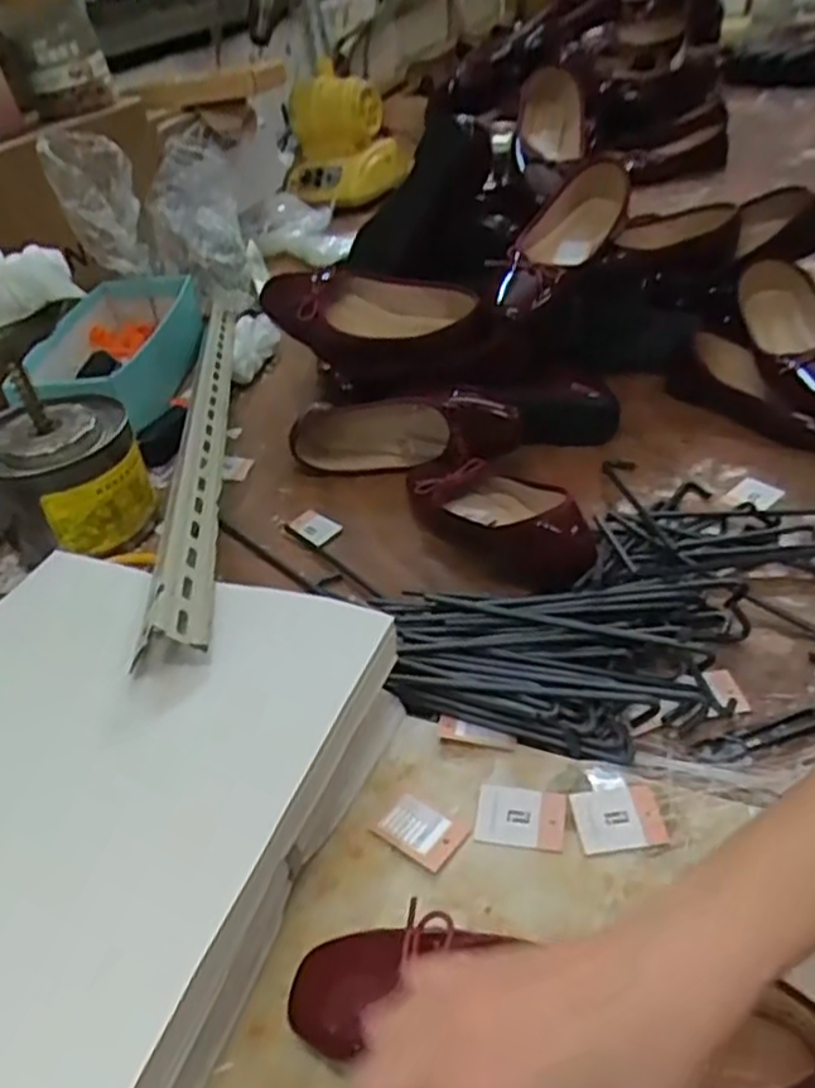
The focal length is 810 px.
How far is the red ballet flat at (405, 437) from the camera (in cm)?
80.5
